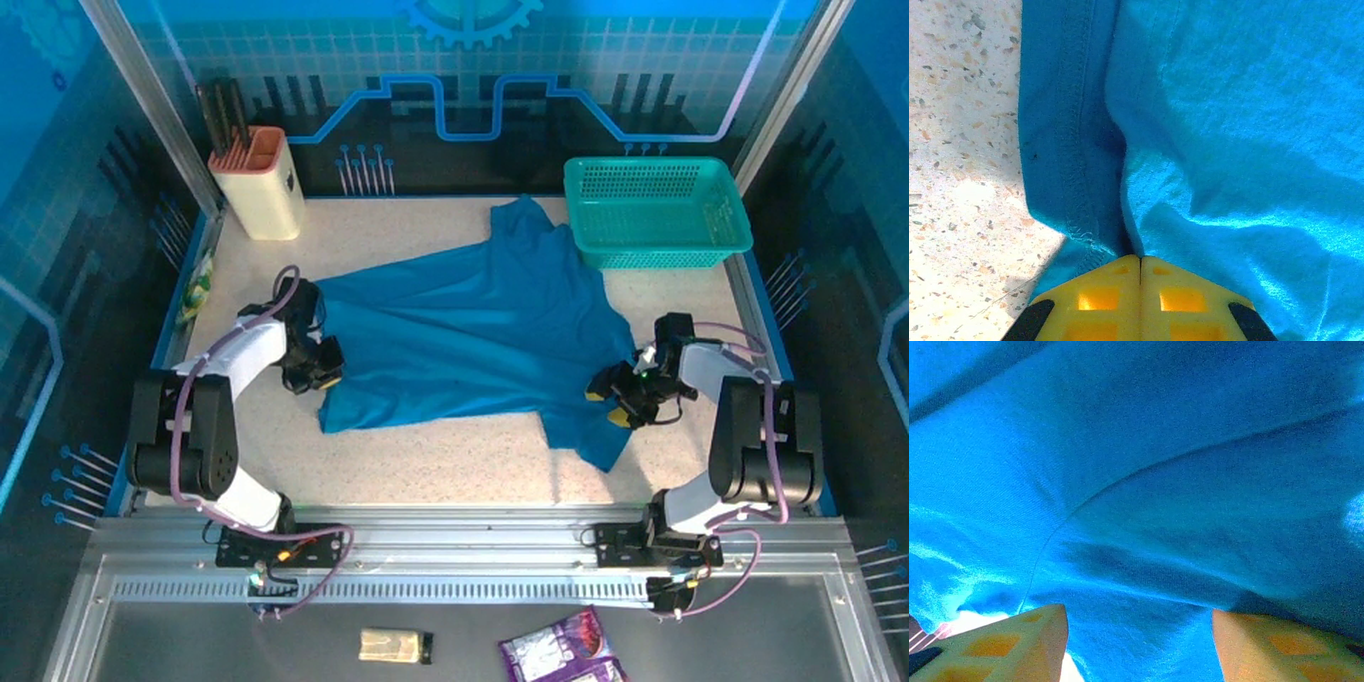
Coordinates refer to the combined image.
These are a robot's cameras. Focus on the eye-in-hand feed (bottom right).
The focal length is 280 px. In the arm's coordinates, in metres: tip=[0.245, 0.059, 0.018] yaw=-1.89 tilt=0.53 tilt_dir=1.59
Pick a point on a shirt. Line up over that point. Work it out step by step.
Shirt: at (1158, 448)
Spot straight below the gripper: (1152, 599)
Gap right in the picture ≈ 0.000 m
Gap up in the picture ≈ 0.056 m
Picture right, in the arm's axes = (cos(yaw), sin(yaw)) = (cos(-1.89), sin(-1.89)) = (-0.314, -0.949)
Picture up, in the arm's axes = (-sin(yaw), cos(yaw)) = (0.949, -0.314)
Move = gap right · picture right + gap up · picture up = 0.000 · (-0.314, -0.949) + 0.056 · (0.949, -0.314) = (0.053, -0.018) m
Goal = tip + move = (0.245, 0.059) + (0.053, -0.018) = (0.298, 0.041) m
Length of the move = √(0.053² + (-0.018)²) = 0.056 m
Lined up already (within 0.02 m)? 0.056 ≥ 0.02, so no
